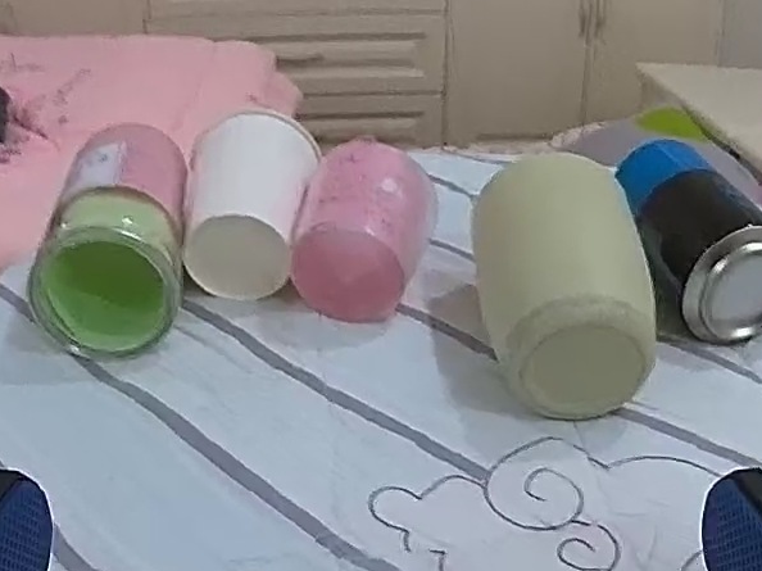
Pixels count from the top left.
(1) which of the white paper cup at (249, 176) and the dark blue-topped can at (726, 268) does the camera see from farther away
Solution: The white paper cup, by depth.
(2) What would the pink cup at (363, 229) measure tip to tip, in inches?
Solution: 3.5 in, roughly.
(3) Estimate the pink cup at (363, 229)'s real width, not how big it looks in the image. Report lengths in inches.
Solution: 2.4 in, roughly.
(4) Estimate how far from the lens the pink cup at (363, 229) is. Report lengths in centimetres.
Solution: Estimated at 35.6 cm.
